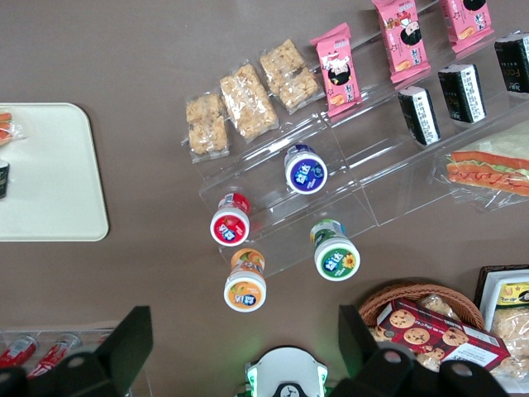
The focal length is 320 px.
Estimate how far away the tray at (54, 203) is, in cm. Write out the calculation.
Physical size ≈ 27.1 cm
Edges: (54, 103), (54, 241)
Size in the image = 241 - 103 = 138 px
Distance = focal length · physical size / size in the image = 320 · 27.1 / 138 = 62.8 cm
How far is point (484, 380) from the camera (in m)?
0.085
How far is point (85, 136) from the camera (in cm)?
56.9
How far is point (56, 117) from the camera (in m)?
0.557
